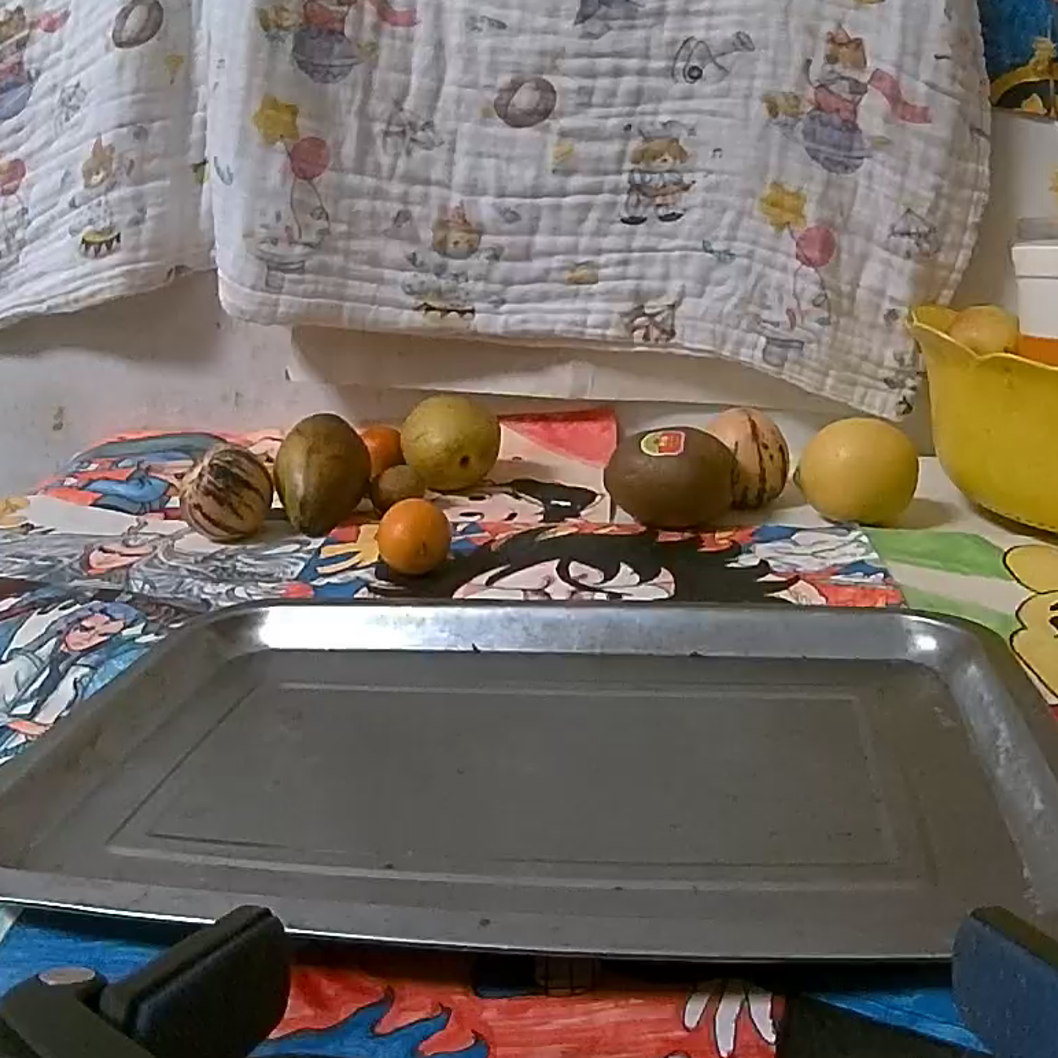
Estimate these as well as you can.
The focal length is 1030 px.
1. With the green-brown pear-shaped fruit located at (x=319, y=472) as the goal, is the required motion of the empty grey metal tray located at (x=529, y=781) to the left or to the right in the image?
Left.
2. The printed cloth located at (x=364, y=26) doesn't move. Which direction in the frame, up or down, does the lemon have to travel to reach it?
Up.
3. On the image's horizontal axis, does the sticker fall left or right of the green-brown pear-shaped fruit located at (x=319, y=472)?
Right.
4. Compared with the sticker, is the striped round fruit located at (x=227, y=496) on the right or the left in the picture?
Left.
